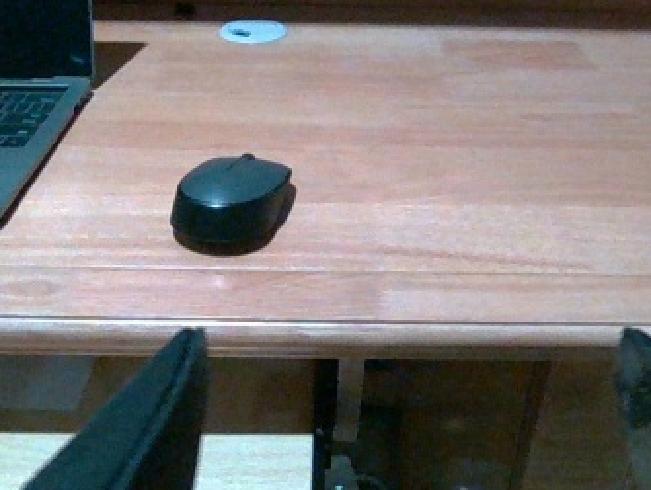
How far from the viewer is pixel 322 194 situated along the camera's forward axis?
49.4 centimetres

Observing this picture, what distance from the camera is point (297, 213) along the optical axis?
0.473 m

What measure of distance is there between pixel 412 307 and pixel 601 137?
250 millimetres

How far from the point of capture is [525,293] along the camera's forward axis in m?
0.412

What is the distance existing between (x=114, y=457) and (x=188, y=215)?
36.3 centimetres

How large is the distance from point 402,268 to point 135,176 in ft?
0.638

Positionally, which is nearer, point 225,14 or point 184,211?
point 184,211

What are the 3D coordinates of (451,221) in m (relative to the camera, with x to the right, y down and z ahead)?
(0.076, -0.015, 0.468)

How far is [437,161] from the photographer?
530 millimetres

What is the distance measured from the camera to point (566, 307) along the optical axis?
0.403 metres

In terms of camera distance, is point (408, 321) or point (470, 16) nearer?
point (408, 321)

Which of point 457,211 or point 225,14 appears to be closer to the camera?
point 457,211

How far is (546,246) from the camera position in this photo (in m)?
0.446

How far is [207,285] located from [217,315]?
0.084 feet

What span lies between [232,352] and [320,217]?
0.112m

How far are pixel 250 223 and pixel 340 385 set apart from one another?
0.101 meters

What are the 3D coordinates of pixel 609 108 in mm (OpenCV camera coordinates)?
(224, -108, 603)

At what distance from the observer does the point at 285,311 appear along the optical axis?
39.7cm

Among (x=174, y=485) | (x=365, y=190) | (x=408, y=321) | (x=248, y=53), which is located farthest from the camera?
(x=248, y=53)

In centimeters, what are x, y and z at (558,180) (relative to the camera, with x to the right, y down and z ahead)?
(15.4, -4.3, 50.9)

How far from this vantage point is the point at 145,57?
0.682 meters

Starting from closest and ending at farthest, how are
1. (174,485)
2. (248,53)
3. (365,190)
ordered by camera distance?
(174,485) → (365,190) → (248,53)

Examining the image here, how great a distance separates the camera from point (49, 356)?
40.4 centimetres
